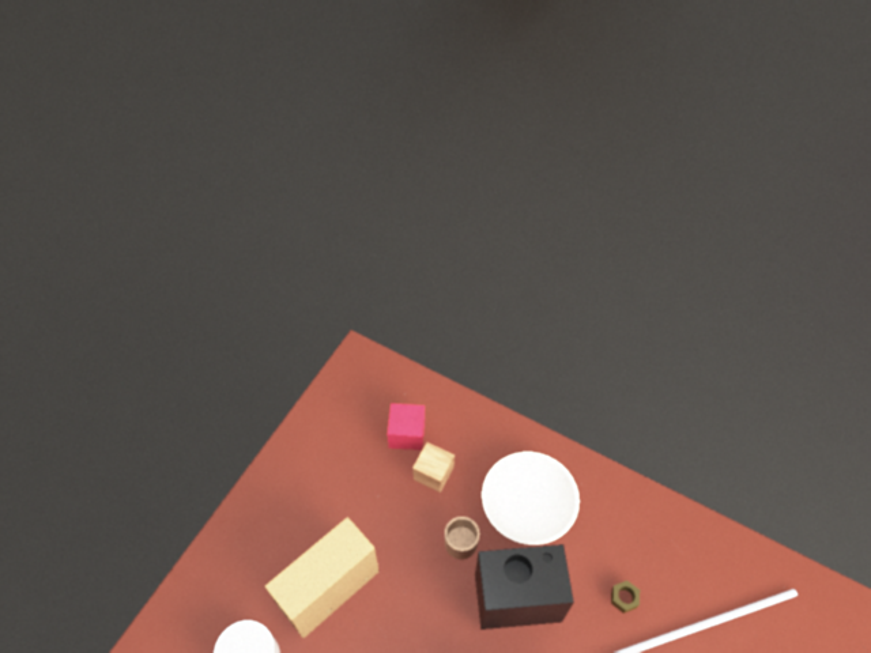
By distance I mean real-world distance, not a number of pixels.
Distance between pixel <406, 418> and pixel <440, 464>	2.5 inches
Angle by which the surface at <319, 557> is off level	0 degrees
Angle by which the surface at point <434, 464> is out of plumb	90 degrees
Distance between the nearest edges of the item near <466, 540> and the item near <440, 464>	1.7 inches
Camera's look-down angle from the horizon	57 degrees
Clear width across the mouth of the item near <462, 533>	1.2 inches
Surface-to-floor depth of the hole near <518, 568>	0.8 inches
